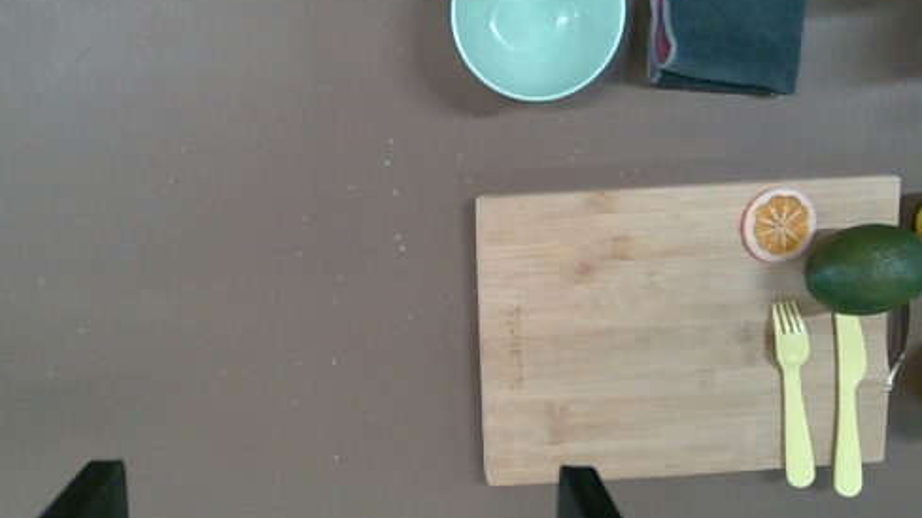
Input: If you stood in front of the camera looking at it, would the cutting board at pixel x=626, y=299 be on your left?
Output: yes
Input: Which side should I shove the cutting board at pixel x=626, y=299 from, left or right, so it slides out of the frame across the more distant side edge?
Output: right
